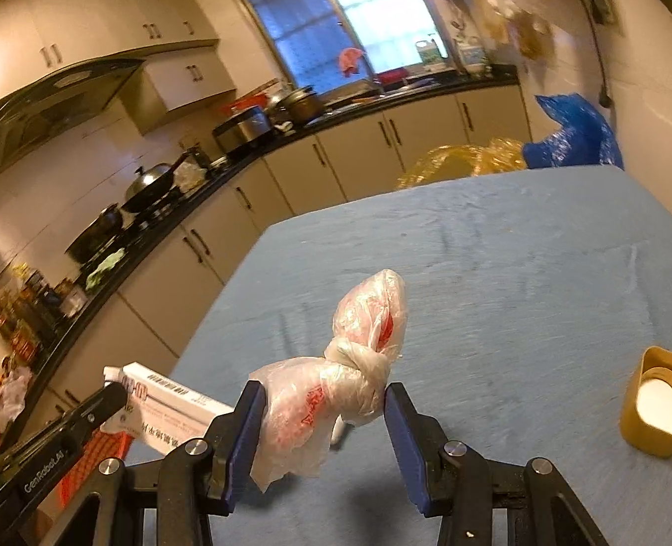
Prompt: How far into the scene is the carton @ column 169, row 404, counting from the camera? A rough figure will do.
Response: About 167 millimetres.

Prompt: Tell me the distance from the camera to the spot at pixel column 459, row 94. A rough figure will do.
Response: Looks like 1167 millimetres.

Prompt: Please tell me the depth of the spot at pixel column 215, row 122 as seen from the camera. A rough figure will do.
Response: Depth: 2038 millimetres.

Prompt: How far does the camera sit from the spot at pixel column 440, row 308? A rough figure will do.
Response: Roughly 270 millimetres from the viewpoint.

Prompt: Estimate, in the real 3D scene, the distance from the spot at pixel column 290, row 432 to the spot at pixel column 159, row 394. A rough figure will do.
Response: approx 132 millimetres

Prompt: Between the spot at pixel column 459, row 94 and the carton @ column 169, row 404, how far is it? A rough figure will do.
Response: Straight line: 1536 millimetres.

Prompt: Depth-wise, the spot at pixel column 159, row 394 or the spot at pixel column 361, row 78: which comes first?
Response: The spot at pixel column 159, row 394 is closer to the camera.

